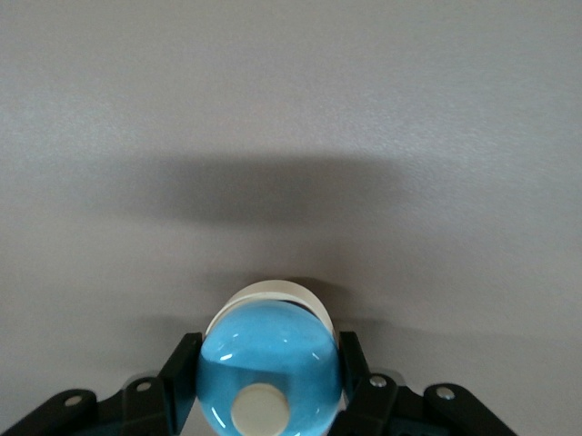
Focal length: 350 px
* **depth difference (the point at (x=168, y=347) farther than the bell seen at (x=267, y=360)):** 5.6cm.
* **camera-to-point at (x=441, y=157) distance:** 14.7cm.
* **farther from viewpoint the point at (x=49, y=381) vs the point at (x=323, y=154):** The point at (x=49, y=381).
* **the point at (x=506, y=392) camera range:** 15.6cm.
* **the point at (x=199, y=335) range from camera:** 15.4cm.
